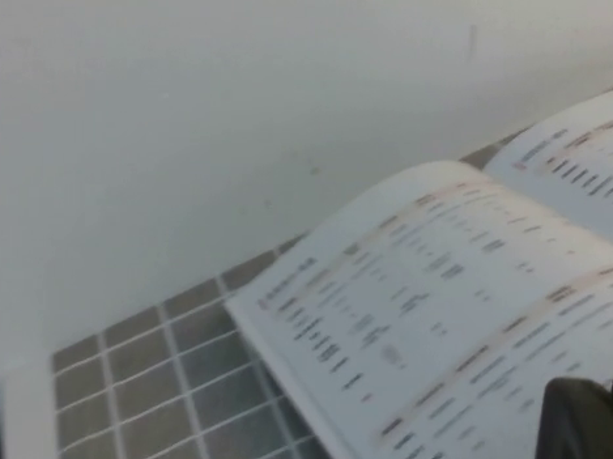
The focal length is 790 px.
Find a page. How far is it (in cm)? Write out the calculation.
Location: (417, 323)
Edge pixels: (332, 453), (612, 246)
Apparent size = sqrt((612 - 332)^2 + (453 - 246)^2) = 348 px
Physical size: about 19.6 cm
Depth = focal length * physical size / apparent size = 790 * 19.6 / 348 = 44.5 cm
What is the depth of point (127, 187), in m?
0.556
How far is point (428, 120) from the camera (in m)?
0.610
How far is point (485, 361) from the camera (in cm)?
40.2
